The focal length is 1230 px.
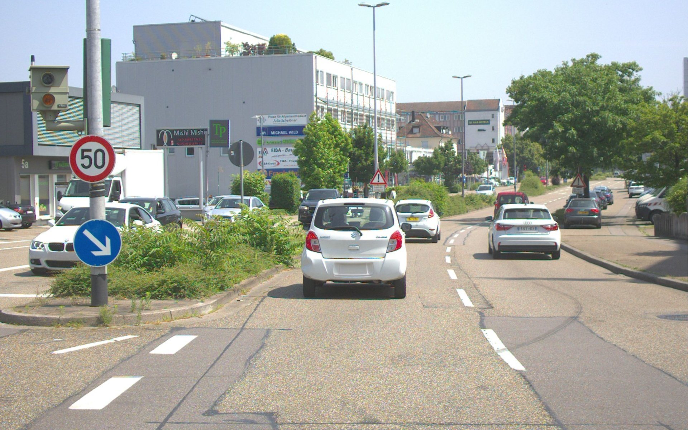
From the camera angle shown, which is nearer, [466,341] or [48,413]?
[48,413]

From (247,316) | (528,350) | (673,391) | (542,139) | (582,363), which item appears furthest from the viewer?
(542,139)

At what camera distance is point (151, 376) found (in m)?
10.7

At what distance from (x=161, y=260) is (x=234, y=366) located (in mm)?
7717

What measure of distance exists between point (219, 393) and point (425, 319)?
648 cm

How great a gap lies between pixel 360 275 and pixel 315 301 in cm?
91

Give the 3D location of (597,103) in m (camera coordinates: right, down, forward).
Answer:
(12.94, -5.39, 61.97)

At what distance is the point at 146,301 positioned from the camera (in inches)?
590

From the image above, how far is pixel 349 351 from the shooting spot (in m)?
12.5

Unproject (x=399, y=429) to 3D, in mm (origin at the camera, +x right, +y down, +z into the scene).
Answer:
(385, 1462, 8269)

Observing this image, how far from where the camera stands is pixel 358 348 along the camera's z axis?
1278 centimetres

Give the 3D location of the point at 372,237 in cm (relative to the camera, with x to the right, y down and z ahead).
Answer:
(45, 39, 1804)

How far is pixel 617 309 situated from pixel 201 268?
6063 mm

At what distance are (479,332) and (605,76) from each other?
174 feet

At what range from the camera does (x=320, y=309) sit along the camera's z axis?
1704cm

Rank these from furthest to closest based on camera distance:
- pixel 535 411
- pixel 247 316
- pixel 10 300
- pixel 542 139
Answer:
pixel 542 139 > pixel 10 300 > pixel 247 316 > pixel 535 411

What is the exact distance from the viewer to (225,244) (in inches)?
727

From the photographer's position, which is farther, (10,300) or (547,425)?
(10,300)

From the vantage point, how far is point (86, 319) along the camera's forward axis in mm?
14334

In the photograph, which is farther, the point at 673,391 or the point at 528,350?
the point at 528,350

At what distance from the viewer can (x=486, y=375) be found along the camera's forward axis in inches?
429

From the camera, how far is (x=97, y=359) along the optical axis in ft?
38.4

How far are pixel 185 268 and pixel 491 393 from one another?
9.28 metres
